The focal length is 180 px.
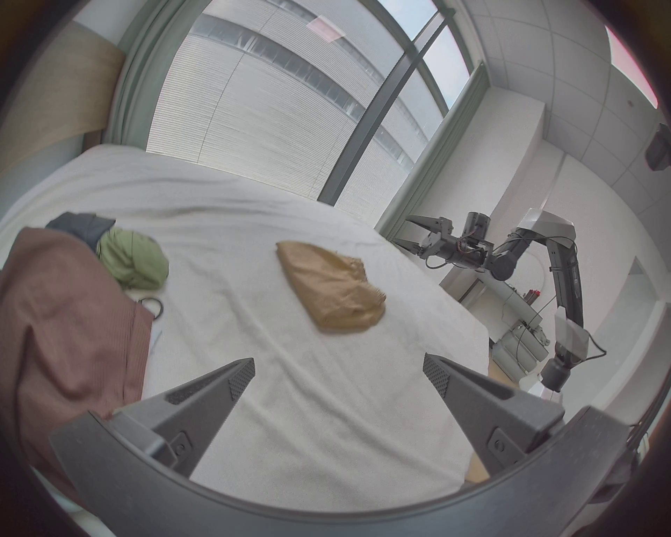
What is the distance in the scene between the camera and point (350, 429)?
0.625 ft

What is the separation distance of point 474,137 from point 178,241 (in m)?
2.752

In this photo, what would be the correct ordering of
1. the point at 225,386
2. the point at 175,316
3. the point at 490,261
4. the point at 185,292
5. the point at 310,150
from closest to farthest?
the point at 225,386
the point at 175,316
the point at 185,292
the point at 490,261
the point at 310,150

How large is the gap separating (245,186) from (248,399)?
0.843 metres

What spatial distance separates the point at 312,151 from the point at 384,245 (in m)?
0.895

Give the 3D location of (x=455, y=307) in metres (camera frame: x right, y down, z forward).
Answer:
(0.668, 0.216, 0.885)

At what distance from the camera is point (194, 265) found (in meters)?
0.273

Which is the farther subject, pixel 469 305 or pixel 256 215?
pixel 469 305

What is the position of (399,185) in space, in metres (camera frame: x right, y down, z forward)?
(0.706, -0.927, 1.830)

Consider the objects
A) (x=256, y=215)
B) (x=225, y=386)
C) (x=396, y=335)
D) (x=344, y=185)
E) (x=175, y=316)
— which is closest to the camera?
(x=225, y=386)

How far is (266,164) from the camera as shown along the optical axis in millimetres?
1093

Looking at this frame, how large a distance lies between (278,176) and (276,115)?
1.386ft

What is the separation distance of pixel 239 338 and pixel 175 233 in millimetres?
269

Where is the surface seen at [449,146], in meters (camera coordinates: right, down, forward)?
(1.302, -1.394, 1.605)

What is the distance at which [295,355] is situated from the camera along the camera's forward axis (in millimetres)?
252

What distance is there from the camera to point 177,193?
0.397 metres

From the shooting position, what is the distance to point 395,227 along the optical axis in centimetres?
201.1

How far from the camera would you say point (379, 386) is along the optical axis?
0.272 m

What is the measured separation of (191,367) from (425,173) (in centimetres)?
223.3

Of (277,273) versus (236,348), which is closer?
(236,348)

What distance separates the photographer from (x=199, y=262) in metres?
0.285

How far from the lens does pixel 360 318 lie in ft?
1.236

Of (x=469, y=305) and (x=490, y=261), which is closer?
(x=490, y=261)
